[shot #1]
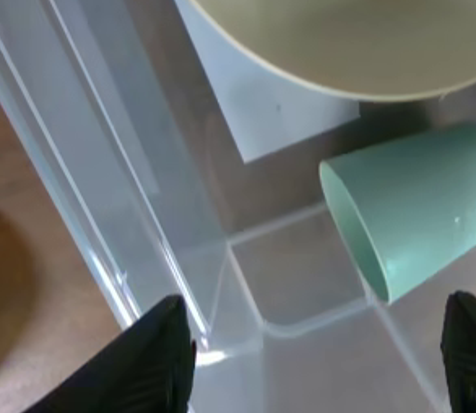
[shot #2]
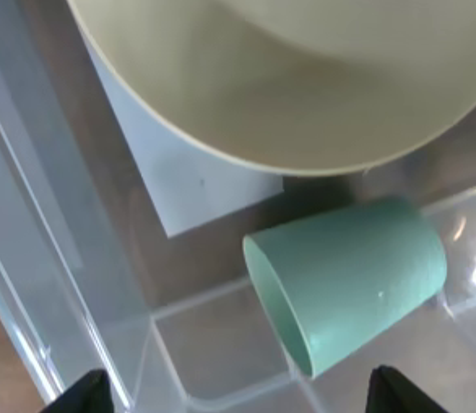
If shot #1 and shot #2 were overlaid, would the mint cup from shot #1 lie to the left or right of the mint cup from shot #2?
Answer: Right.
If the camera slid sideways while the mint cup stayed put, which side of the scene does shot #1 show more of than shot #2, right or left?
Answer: Left.
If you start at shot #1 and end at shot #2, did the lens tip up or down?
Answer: Up.
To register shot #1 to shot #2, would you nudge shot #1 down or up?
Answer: Down.
